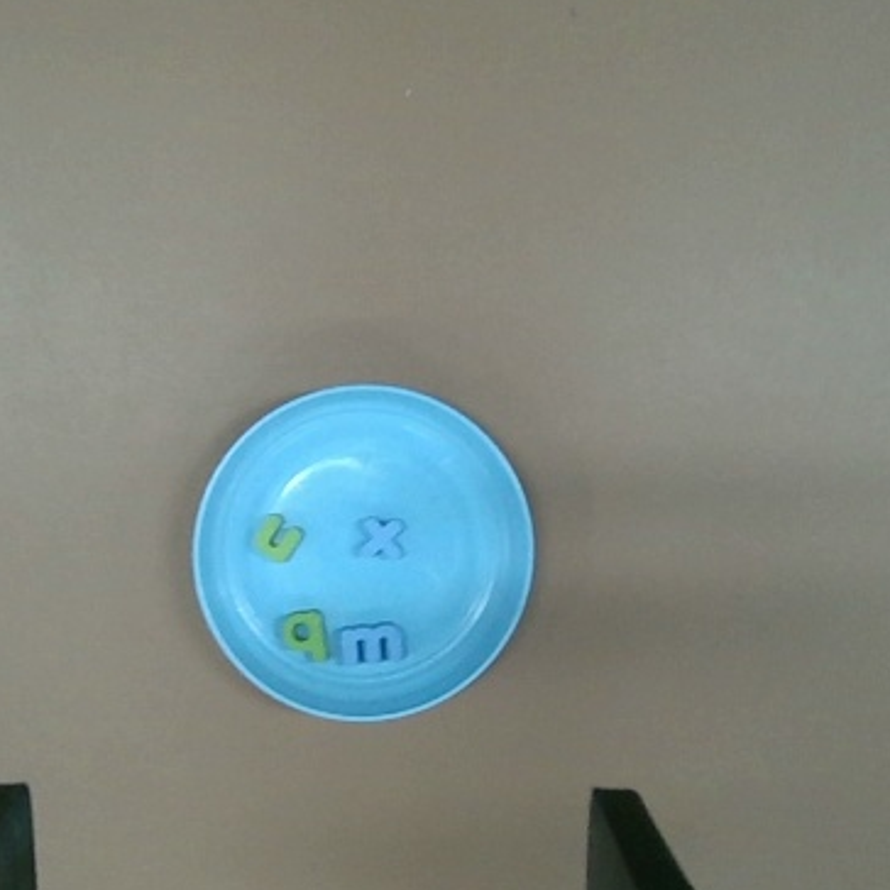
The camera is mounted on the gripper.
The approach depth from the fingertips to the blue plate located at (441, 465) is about 417 mm.
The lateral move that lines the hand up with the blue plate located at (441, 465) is 53 mm right.
